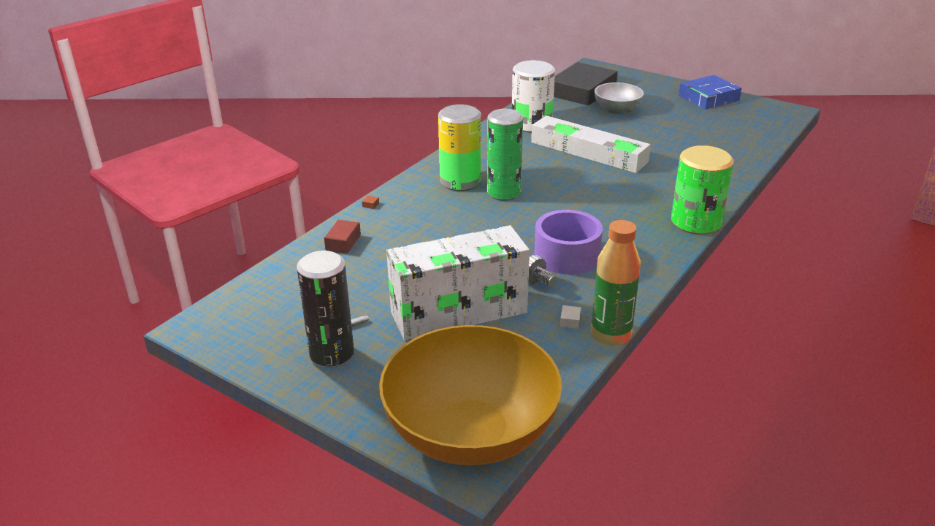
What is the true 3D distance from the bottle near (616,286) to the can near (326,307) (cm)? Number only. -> 33
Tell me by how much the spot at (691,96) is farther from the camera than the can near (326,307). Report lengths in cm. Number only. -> 68
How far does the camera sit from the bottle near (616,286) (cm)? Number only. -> 98
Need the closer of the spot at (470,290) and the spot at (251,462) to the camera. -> spot at (470,290)
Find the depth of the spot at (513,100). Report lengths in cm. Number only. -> 152
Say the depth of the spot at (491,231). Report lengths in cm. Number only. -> 107
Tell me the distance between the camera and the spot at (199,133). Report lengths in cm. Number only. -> 253
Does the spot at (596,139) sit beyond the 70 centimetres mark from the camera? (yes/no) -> yes
